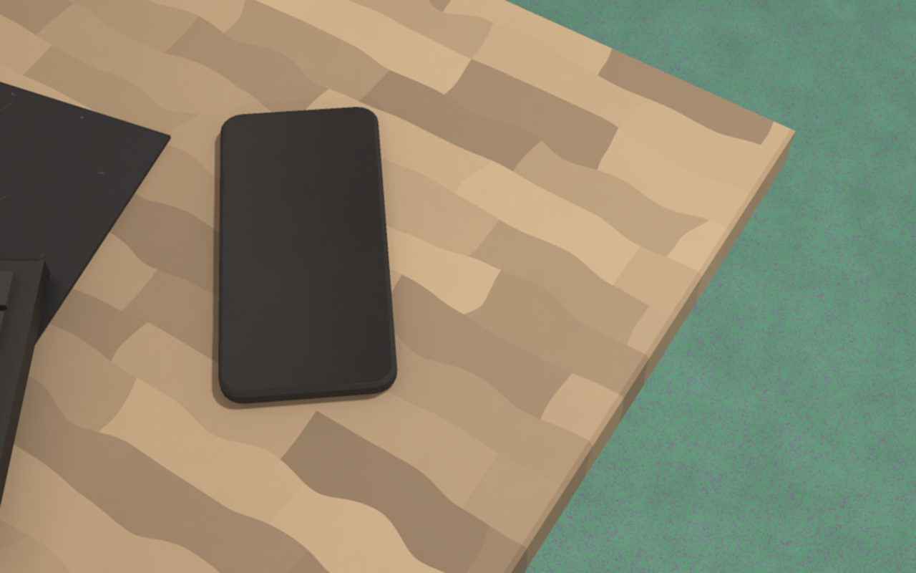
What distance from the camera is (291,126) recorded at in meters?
0.602

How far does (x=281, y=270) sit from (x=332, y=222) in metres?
0.032

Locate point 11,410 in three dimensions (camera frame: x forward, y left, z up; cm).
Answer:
(51.5, 17.0, -4.7)

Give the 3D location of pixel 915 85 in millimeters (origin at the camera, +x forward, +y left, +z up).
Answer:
(1783, -604, 265)

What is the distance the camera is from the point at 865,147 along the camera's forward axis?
1724 millimetres

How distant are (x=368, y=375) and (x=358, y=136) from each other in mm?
122

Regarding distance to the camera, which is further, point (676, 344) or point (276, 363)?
point (676, 344)

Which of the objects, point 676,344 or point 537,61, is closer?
point 537,61

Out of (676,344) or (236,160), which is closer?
(236,160)

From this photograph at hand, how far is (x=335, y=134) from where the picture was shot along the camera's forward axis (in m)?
0.599

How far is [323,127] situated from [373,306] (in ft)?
0.321

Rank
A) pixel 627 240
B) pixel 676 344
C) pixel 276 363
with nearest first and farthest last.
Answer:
pixel 276 363 → pixel 627 240 → pixel 676 344

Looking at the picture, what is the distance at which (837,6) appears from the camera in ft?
6.116

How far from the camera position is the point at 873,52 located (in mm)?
1816

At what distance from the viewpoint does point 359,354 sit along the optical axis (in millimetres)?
536

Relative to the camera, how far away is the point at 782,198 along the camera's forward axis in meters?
1.678

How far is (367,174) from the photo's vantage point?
0.587 m

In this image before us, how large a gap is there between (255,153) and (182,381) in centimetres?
11.2

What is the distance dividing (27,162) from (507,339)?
0.228 m

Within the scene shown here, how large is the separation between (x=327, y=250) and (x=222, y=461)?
0.330ft

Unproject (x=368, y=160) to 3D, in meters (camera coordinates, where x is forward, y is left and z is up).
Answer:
(0.591, 0.039, 0.055)

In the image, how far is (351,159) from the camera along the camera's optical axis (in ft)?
1.941

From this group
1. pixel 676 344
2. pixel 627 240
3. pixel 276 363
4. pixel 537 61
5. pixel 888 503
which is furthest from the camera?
pixel 676 344
